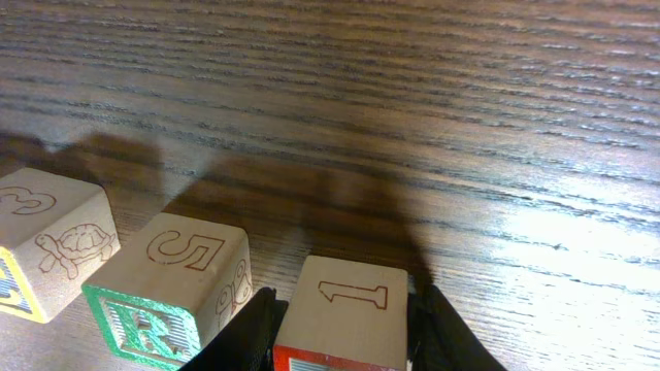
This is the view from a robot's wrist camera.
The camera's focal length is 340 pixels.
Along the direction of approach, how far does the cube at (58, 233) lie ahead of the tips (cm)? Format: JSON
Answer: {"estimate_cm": 0.5}
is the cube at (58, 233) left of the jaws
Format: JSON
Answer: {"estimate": true}
